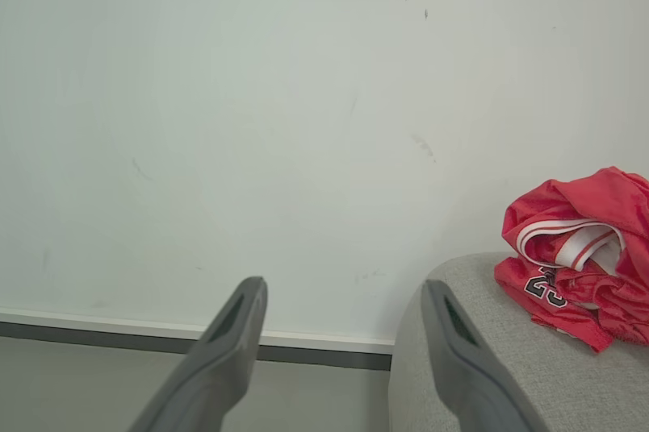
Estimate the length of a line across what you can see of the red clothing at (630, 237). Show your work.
Actual span ~ 13.4 cm
Edge pixels: (629, 173), (634, 343)
Span in pixels = sqrt((634 - 629)**2 + (343 - 173)**2) = 170 px
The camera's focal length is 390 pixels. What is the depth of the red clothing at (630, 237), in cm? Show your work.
Distance from the camera = focal length * actual span / span in pixels = 390 * 13.4 / 170 = 30.7 cm
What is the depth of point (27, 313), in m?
0.746
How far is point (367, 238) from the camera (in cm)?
63.6
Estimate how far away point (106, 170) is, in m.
0.601
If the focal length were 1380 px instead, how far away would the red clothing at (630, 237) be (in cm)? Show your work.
Distance from the camera = focal length * actual span / span in pixels = 1380 * 13.4 / 170 = 108.8 cm
